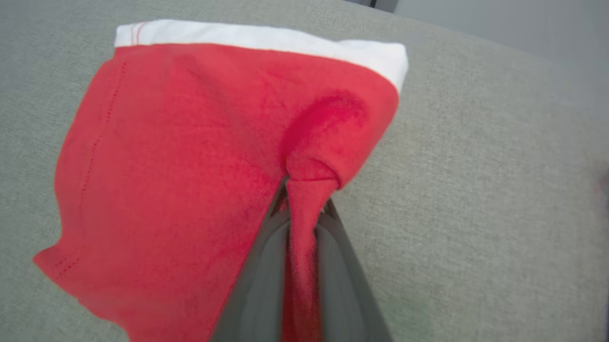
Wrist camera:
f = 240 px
**Question:** Does the camera see the garment at (181, 166) from a shorter distance than the point at (505, 176)?
**Answer:** Yep

**Question:** Find the depth of the point at (345, 209).
**Answer:** It's about 14.5 cm away.

**Question:** I need to know: is the point at (476, 230) nearer the camera than the point at (71, 113) is?
**Answer:** Yep

**Question:** Next, the distance between the point at (411, 254) and the point at (164, 251).
**Answer:** I'd say 14.2 cm.

**Question:** In the actual world, the garment at (181, 166) is how far from the point at (345, 209)?
**Answer:** That's roughly 10.0 cm.

**Question:** Which is closer to the camera if you compare the point at (496, 140) and the point at (411, 254)?
**Answer:** Closer: the point at (411, 254)

**Question:** How far is the point at (164, 251) from where the picture was taken?
**Answer:** Roughly 12.8 cm.

**Question:** Measure how far the point at (505, 176) and the point at (71, 113) are from each other.
**Answer:** About 31.6 cm.

